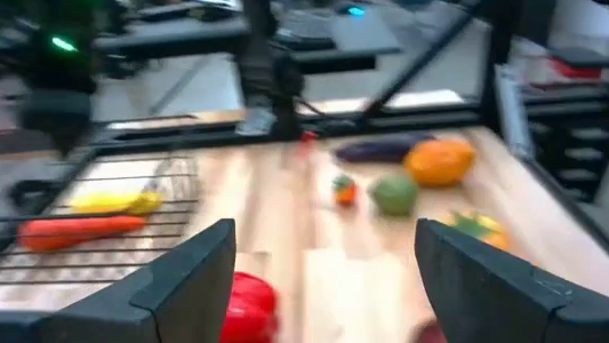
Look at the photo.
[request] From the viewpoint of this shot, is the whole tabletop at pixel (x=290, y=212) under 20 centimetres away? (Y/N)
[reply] N.
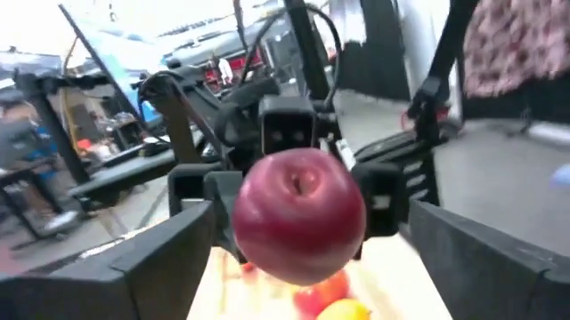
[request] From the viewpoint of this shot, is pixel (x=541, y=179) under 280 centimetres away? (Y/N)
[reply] Y.
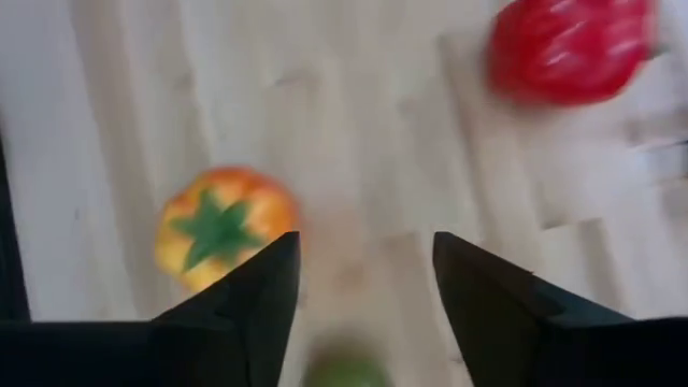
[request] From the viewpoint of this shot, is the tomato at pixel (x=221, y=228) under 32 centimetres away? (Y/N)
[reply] Y.
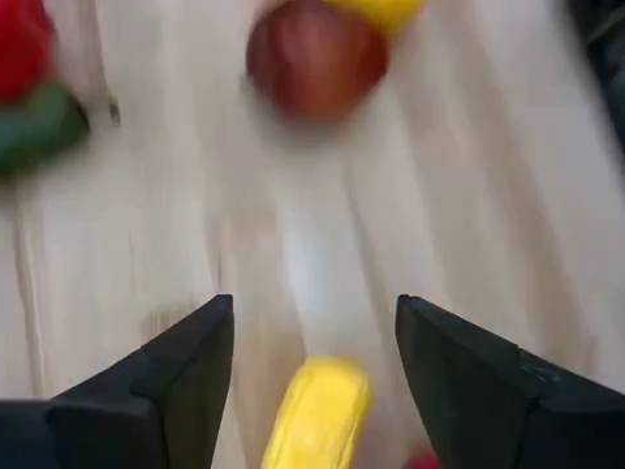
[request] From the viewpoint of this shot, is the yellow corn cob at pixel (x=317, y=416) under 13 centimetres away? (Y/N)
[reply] N.
